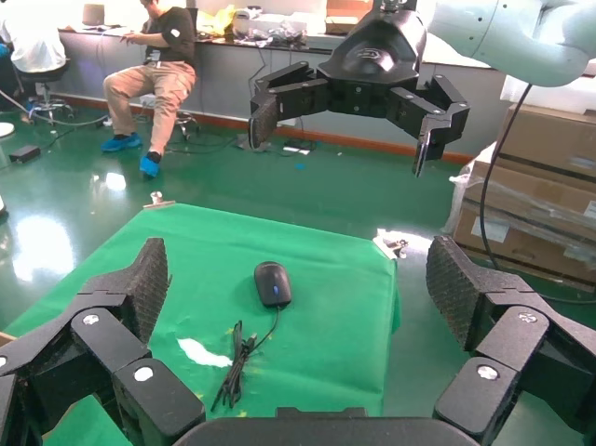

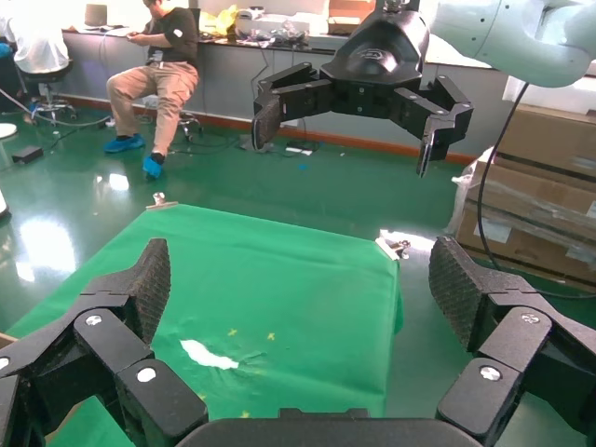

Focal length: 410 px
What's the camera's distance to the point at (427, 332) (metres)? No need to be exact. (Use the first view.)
1.7
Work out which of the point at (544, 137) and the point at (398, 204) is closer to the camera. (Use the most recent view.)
point at (544, 137)
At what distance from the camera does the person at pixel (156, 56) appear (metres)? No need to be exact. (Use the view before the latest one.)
2.8
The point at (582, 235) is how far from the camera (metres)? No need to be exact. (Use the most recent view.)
1.8
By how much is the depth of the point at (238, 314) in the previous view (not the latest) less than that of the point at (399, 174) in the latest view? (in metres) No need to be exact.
2.3
